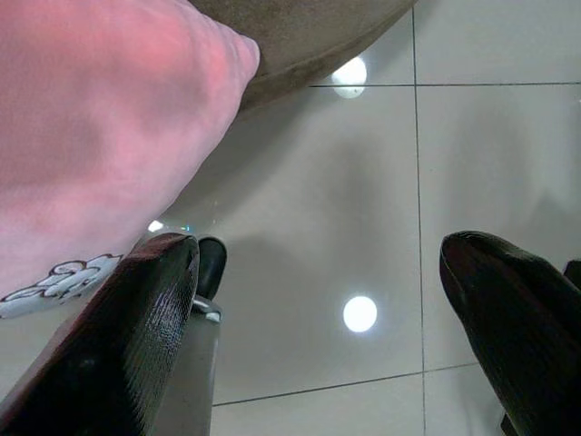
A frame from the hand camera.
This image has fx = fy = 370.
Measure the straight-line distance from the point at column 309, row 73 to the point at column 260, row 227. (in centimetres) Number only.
35.8
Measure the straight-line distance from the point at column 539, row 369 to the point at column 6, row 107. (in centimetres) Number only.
16.3
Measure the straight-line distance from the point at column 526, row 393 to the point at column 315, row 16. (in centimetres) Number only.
29.8
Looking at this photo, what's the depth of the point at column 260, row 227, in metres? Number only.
0.650
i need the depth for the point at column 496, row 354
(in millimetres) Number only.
78
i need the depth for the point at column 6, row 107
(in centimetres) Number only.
12.1
